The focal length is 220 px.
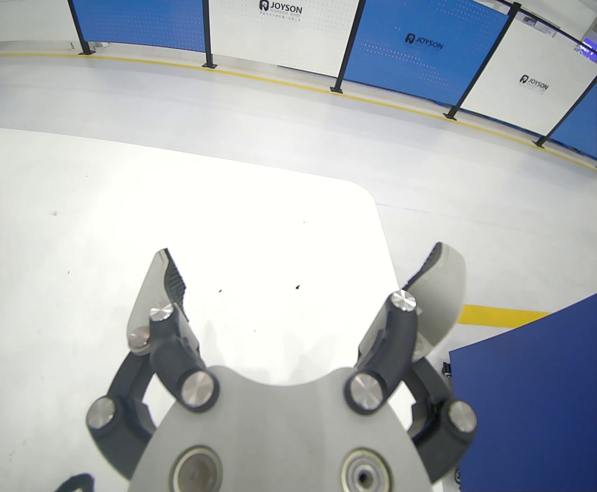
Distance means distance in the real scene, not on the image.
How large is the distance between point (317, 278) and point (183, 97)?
2180mm

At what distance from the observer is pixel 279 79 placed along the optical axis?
2.377m

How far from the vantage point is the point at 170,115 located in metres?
1.641

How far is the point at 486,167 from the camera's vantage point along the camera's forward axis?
6.422ft

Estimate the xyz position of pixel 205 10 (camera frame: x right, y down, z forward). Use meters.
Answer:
(-0.733, -2.141, 1.948)

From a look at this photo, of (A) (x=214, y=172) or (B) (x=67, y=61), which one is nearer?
(A) (x=214, y=172)

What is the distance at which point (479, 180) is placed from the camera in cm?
179.5

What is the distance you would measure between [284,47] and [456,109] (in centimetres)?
205.8

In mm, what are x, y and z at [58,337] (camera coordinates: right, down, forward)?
(-221, 97, 206)

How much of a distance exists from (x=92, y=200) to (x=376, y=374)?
1.326 feet

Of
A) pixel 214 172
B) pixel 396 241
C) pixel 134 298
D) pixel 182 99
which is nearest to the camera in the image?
pixel 134 298

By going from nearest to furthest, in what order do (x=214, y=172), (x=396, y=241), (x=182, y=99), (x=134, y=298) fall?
1. (x=134, y=298)
2. (x=214, y=172)
3. (x=396, y=241)
4. (x=182, y=99)

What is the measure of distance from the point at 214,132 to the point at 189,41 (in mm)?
1453

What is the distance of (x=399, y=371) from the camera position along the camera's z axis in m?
0.066

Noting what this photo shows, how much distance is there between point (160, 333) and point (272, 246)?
237 mm

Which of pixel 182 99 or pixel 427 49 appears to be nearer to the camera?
pixel 182 99

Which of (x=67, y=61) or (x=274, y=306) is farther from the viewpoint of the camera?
(x=67, y=61)

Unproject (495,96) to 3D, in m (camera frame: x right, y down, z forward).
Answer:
(2.431, -1.623, 2.278)

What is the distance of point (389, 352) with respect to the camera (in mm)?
70

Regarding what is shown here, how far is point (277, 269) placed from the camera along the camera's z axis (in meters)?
0.290

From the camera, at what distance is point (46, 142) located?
0.374 meters

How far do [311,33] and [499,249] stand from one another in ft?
8.025

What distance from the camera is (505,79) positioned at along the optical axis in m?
2.132
